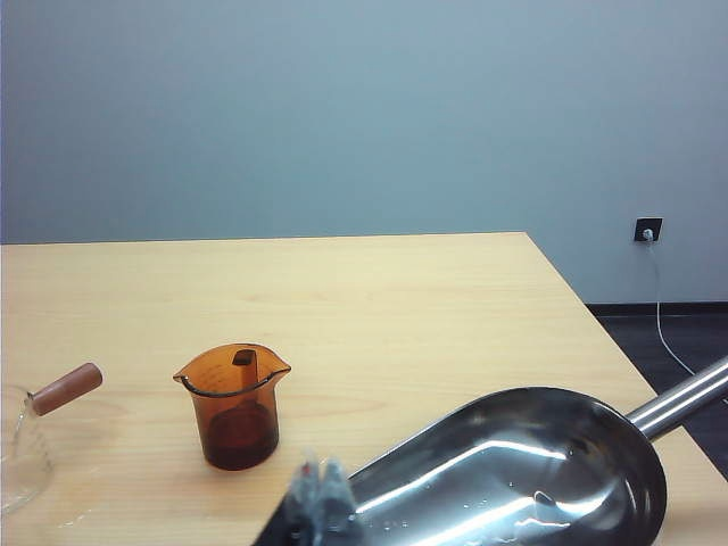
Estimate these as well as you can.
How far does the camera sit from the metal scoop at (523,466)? 29.0 centimetres
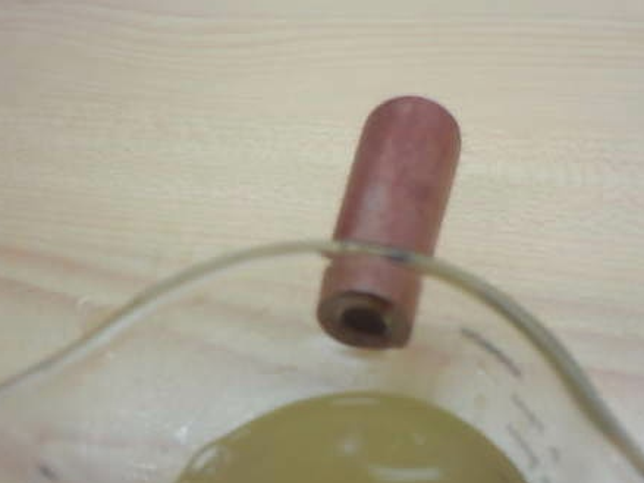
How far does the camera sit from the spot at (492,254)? 15.2 centimetres
